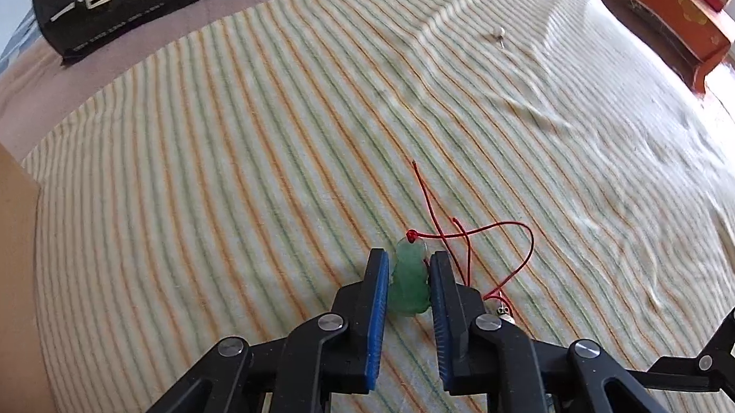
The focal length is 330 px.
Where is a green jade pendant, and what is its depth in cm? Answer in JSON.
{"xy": [409, 286], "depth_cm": 11.6}
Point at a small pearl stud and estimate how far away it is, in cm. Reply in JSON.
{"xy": [500, 31], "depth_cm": 22.5}
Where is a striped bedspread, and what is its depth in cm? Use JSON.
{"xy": [247, 161], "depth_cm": 14.4}
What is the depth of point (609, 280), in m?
0.138
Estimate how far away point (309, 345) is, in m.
0.068
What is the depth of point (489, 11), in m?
0.240
